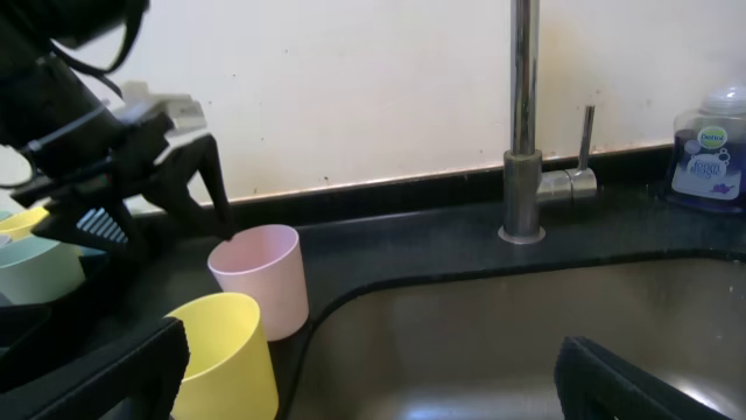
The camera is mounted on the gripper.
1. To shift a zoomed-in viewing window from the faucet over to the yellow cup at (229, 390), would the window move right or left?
Left
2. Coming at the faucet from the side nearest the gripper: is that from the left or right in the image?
Left
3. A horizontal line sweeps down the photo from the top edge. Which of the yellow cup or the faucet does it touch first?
The faucet
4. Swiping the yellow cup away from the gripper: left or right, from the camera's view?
Left
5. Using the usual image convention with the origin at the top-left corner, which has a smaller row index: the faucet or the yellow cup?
The faucet
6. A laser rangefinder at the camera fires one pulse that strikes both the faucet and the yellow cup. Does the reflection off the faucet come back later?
Yes
